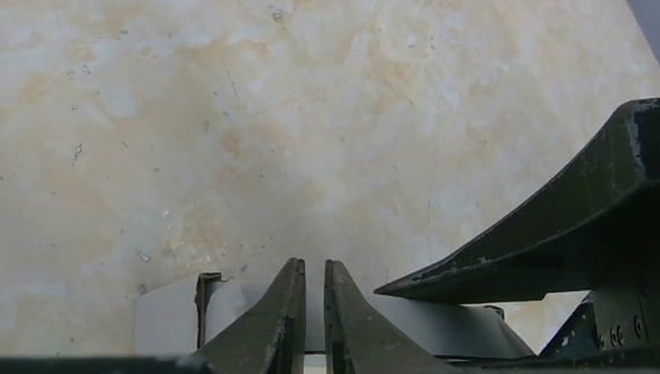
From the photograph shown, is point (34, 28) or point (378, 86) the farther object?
point (378, 86)

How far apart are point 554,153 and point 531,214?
291 mm

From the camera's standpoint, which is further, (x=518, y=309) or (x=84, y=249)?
(x=518, y=309)

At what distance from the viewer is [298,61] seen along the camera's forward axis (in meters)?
0.29

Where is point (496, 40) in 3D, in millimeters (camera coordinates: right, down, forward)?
(130, -115, 403)

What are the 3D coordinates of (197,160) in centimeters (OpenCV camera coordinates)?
(-6.4, -1.3, 23.9)

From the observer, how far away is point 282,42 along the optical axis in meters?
0.29

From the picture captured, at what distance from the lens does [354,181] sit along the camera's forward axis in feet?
0.94

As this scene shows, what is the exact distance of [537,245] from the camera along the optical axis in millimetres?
137

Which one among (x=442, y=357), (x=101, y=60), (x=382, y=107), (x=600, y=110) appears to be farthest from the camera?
(x=600, y=110)

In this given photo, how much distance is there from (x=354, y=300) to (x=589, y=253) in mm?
75

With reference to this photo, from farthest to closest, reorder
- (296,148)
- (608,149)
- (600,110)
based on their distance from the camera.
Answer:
(600,110) → (296,148) → (608,149)

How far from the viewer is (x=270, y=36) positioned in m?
0.28

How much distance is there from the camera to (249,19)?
0.28 metres

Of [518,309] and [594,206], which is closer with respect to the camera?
[594,206]

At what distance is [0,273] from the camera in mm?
183

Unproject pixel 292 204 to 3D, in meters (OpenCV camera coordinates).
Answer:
(-0.020, 0.009, 0.261)

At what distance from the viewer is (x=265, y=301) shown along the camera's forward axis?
0.11 meters

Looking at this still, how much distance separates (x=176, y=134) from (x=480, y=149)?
0.21 meters

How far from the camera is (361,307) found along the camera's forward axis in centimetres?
10.9

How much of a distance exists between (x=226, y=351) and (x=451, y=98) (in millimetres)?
304

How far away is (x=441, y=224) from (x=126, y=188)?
18.8 centimetres
